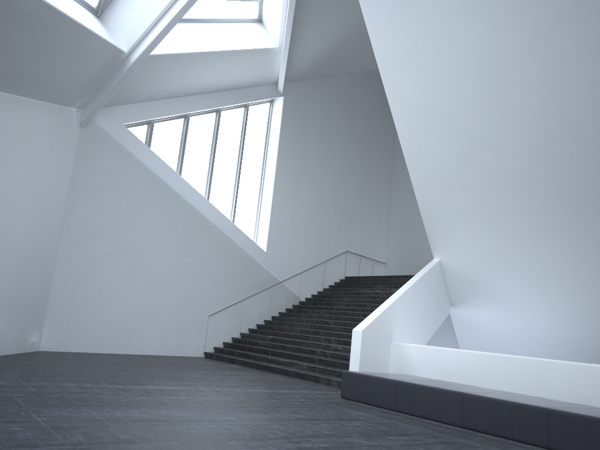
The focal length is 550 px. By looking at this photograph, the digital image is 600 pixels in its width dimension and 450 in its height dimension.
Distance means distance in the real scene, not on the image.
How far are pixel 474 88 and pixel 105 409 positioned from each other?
920 cm

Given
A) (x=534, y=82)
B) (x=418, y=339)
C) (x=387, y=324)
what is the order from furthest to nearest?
(x=418, y=339) > (x=387, y=324) > (x=534, y=82)

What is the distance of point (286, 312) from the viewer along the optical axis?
2018 centimetres

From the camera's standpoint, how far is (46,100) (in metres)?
11.8

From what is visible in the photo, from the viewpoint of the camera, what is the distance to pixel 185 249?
16.5 metres

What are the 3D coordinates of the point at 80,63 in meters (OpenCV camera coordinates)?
(-4.54, -3.35, 11.38)

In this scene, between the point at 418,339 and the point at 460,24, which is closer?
the point at 460,24

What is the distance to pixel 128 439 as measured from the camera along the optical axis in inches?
195

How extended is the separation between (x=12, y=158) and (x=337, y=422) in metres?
7.82

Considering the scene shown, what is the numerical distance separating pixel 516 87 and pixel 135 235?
10213 mm

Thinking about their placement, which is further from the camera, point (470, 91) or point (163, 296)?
point (163, 296)

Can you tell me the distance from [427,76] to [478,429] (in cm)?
793

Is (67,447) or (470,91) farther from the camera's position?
(470,91)

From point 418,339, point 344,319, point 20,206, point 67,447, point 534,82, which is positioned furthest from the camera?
point 344,319

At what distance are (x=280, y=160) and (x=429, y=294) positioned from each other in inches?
296

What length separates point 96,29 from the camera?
1110cm

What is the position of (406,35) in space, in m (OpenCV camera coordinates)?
(2.28, -4.03, 11.80)

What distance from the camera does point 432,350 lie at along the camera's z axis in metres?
12.3

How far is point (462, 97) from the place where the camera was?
11830 millimetres

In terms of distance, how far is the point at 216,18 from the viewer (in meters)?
15.9

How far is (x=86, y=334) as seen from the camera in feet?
45.5

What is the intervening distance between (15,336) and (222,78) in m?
9.60

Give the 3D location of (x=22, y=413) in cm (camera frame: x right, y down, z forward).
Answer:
(-281, 192, 555)
